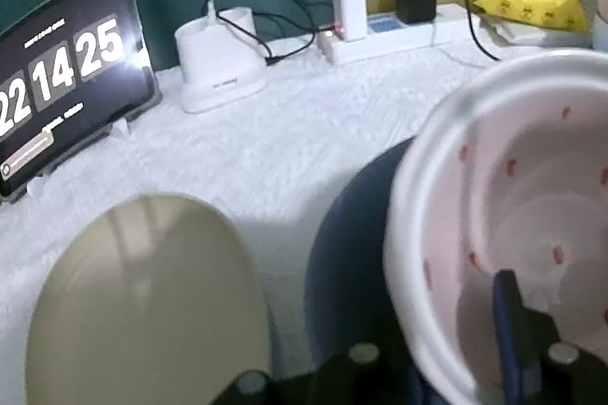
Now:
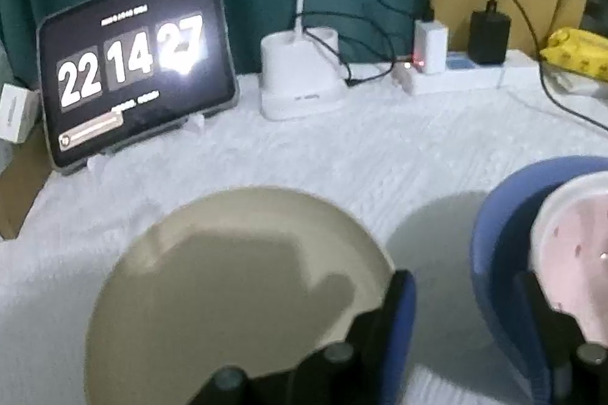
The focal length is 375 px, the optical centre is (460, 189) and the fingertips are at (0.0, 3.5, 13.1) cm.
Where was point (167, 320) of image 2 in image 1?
[86, 344]
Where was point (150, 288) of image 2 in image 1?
[71, 314]
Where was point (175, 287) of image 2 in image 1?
[87, 310]
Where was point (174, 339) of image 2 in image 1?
[93, 363]
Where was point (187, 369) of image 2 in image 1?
[106, 394]
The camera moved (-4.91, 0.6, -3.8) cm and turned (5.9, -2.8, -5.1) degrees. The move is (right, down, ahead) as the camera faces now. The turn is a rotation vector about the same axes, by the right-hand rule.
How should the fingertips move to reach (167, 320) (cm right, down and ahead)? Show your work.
In image 1: (86, 344)
Lens distortion: too large to triangulate
Estimated depth ≈ 16.5 cm
Right of the camera ≈ -17.8 cm
Down from the camera ≈ 7.9 cm
Offset = (right, down, depth) - fingertips = (-17.8, 7.9, 16.5) - (0.0, 3.5, 13.1) = (-17.8, 4.4, 3.4) cm
Would closing now pinch that exact spot? no
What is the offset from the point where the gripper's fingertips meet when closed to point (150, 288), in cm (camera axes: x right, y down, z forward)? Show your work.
In image 1: (71, 314)
Lens distortion: too large to triangulate
Estimated depth ≈ 16.8 cm
Right of the camera ≈ -19.3 cm
Down from the camera ≈ 6.2 cm
Offset = (right, down, depth) - fingertips = (-19.3, 6.2, 16.8) - (0.0, 3.5, 13.1) = (-19.3, 2.7, 3.7) cm
Would closing now pinch that exact spot? no
